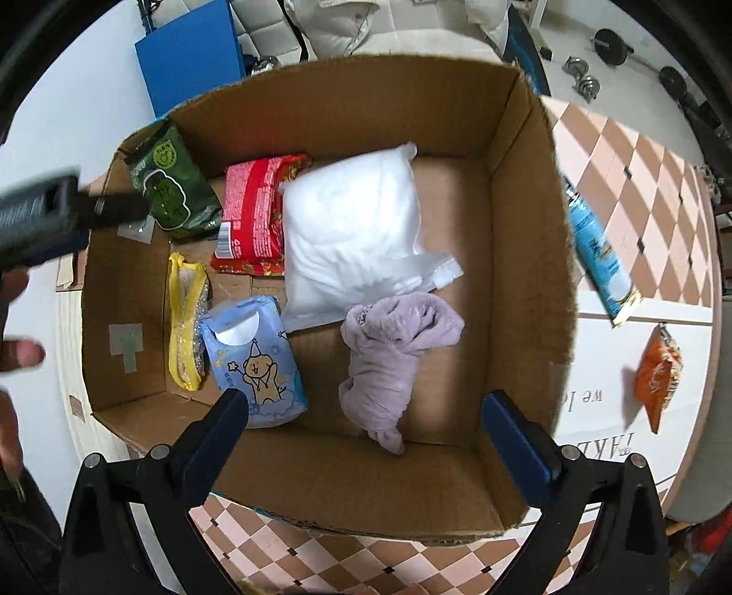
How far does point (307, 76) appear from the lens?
121 mm

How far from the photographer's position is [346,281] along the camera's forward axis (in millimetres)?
161

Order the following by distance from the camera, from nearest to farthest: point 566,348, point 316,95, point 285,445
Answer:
point 566,348 → point 316,95 → point 285,445

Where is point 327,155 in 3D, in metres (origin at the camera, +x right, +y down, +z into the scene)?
(-0.029, -0.129, 0.208)

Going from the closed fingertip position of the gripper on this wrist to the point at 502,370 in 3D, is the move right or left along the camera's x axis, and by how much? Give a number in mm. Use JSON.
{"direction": "right", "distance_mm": 85}

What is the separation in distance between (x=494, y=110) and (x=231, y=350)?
249 mm

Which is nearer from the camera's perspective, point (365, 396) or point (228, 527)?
point (365, 396)

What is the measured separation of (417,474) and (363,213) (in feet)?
0.533

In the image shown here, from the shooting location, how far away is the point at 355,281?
159mm

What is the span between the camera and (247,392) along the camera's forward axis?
19.6 centimetres

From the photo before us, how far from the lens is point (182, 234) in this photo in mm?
215

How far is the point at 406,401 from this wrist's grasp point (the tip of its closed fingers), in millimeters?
50

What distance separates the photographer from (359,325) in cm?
16.5

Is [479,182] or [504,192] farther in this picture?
[479,182]

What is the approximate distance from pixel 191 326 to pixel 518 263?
0.231 m

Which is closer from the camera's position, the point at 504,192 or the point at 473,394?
the point at 504,192

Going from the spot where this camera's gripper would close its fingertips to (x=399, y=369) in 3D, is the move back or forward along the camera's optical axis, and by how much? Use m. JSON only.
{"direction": "forward", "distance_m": 0.027}

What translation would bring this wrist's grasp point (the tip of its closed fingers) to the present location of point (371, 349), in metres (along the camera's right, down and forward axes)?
(0.004, -0.014, 0.031)

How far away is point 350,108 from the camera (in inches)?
5.95

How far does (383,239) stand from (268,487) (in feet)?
0.506

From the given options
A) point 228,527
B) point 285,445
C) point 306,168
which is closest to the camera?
point 285,445

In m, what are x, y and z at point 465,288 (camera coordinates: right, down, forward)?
(0.074, -0.016, 0.194)

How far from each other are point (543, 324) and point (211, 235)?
0.265 meters

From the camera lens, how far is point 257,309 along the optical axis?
0.192 m

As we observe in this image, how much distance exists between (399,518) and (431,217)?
19.6cm

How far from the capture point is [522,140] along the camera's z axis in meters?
0.117

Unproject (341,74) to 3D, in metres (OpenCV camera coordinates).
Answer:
(-0.012, -0.135, 0.120)
